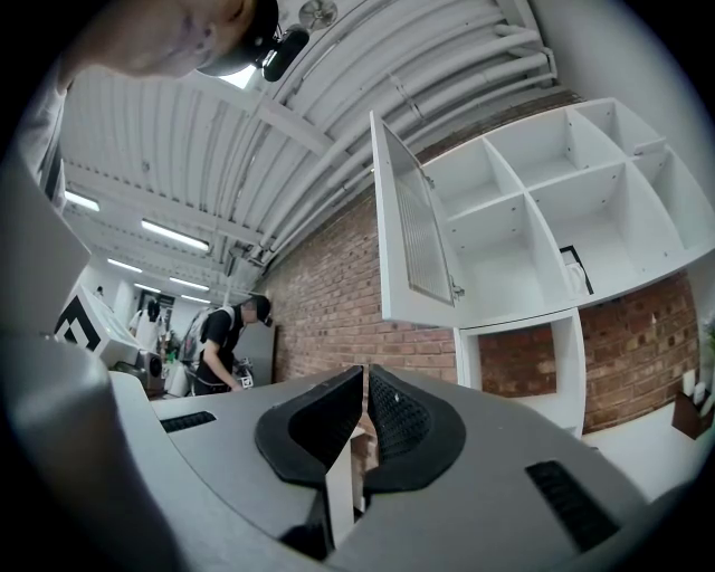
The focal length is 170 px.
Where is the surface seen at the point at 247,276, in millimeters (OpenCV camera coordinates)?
(-2593, -164, 3372)

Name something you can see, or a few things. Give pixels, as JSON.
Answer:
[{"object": "door", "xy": [408, 222]}]

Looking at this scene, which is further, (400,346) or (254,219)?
(254,219)

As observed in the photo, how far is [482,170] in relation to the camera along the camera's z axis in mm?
545

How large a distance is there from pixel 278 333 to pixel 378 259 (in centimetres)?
164.9

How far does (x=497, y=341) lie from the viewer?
51.7 centimetres

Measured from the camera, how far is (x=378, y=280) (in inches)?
40.64

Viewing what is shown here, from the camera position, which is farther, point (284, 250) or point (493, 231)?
point (284, 250)

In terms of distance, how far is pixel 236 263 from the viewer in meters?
2.836

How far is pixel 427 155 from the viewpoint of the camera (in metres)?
1.000

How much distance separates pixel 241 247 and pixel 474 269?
3614mm

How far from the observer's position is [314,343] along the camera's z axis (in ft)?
4.422

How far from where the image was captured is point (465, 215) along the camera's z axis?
435mm

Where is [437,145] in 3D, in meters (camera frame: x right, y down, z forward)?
(0.534, -0.991, 0.955)

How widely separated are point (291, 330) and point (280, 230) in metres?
1.340

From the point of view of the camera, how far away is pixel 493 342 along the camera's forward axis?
0.527m

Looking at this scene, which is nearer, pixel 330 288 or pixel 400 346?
pixel 400 346

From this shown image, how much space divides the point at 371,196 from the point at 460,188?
0.832 m
